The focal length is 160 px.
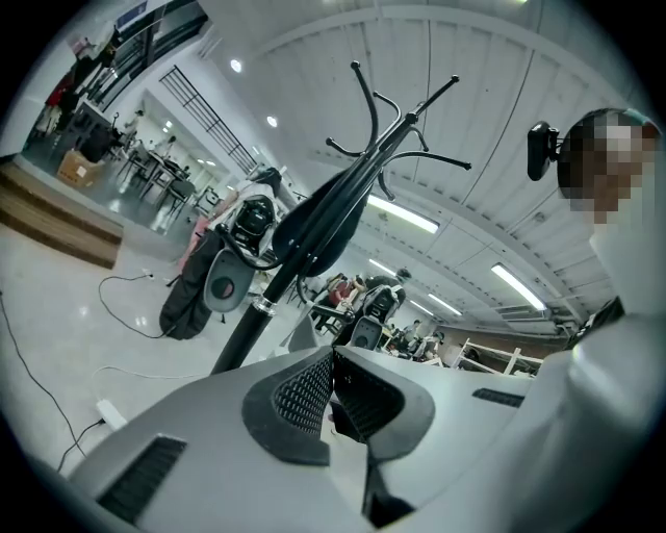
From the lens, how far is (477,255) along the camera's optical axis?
6.918ft

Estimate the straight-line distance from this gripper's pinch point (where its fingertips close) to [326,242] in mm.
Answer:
205

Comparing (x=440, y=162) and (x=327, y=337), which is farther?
(x=327, y=337)

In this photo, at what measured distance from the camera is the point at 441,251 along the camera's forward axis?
108.61 inches

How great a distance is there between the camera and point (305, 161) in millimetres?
2939

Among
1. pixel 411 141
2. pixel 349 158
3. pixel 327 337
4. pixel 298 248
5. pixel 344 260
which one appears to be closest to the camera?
pixel 298 248

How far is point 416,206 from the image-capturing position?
2.24 m

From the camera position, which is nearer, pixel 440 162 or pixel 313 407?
pixel 313 407

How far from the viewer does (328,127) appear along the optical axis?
73.02 inches

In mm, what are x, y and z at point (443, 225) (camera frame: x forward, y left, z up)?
(2165, -1779, 680)

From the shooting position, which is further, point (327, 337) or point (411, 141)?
point (327, 337)

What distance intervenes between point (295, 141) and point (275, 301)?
3.40 metres

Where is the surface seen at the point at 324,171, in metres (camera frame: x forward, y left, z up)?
(2.859, 0.174, 1.943)

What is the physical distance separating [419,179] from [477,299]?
3.12 metres

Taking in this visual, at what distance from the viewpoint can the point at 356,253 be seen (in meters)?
4.33

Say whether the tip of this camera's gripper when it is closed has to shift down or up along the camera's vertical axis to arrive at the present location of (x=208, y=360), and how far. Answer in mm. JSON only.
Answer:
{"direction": "down", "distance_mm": 709}

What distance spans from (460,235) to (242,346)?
115.72 inches

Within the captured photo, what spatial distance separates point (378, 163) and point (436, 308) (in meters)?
5.09

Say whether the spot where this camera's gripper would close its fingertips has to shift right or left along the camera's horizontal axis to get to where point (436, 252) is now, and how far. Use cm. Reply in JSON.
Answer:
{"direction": "right", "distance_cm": 214.8}

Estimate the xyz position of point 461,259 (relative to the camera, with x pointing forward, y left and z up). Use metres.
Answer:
(2.510, -2.463, 0.153)

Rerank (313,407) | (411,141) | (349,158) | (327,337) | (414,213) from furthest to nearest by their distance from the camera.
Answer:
(327,337), (349,158), (414,213), (411,141), (313,407)

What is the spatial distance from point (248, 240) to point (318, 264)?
99.5cm

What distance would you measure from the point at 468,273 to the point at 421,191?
2.15 metres

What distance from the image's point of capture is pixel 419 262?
3.46m

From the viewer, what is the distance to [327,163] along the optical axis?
8.086 ft

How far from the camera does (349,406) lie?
0.08 metres

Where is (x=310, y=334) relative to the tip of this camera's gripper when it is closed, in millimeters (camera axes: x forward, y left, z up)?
(818, 146, -365)
